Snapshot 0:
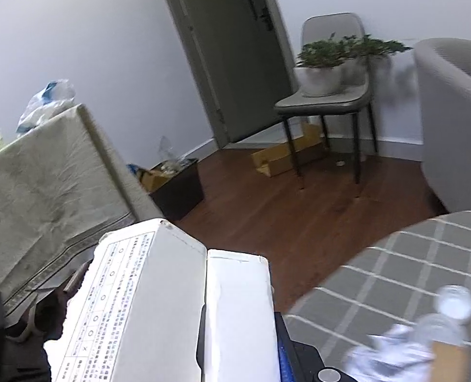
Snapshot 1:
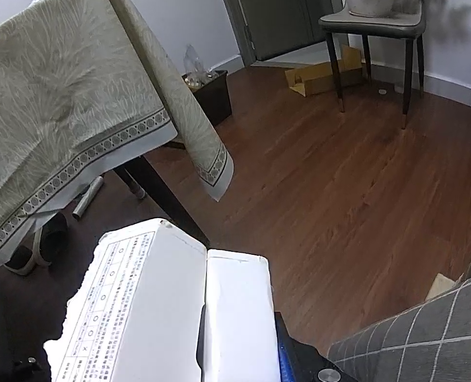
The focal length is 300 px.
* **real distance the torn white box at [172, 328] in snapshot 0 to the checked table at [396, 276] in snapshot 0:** 19.8 centimeters
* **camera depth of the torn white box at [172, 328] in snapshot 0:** 8.4 centimeters
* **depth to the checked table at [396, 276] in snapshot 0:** 21.0 centimeters
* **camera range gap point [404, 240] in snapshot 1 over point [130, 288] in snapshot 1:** 61.1 centimeters
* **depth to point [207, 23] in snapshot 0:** 215.1 centimeters
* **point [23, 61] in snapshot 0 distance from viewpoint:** 128.2 centimeters
